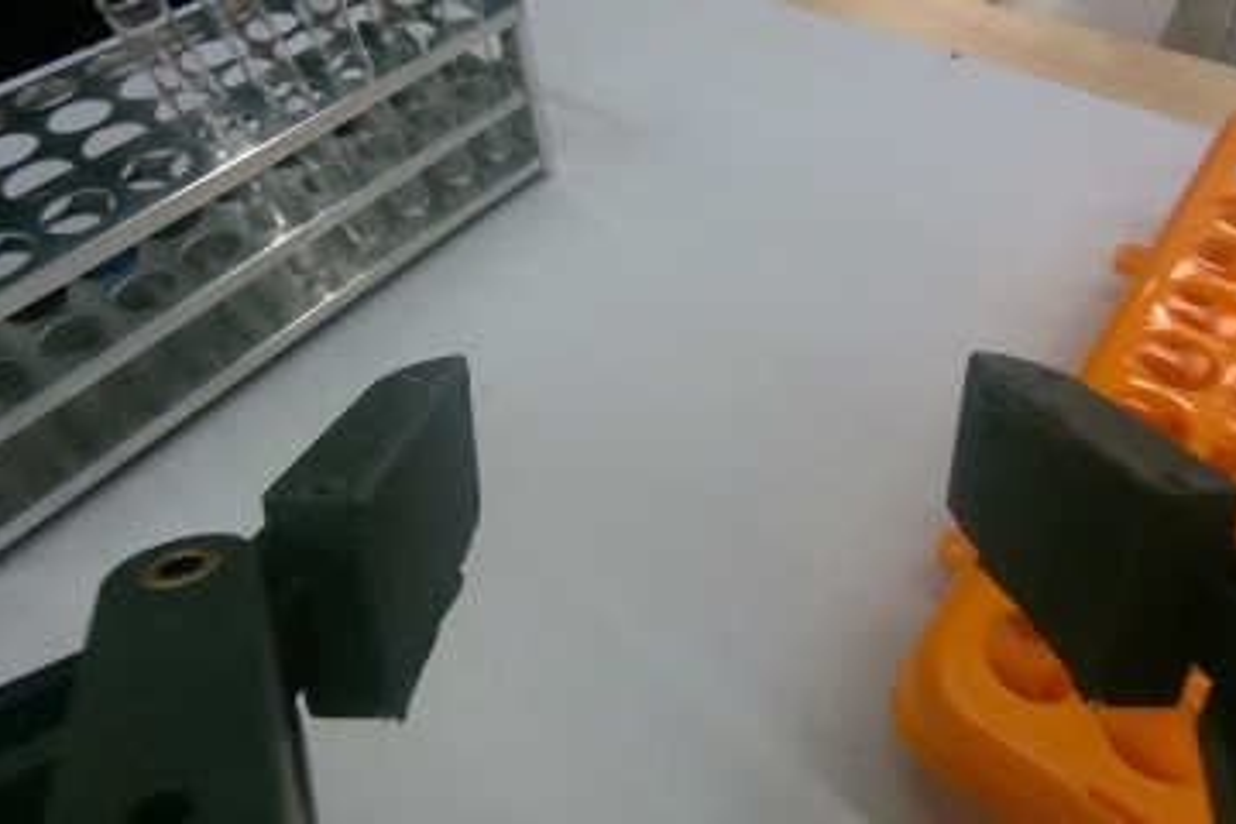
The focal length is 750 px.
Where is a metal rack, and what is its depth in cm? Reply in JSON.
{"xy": [125, 296], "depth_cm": 22.8}
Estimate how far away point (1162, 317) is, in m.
0.191
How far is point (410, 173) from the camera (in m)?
0.267
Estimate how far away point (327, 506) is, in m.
0.067
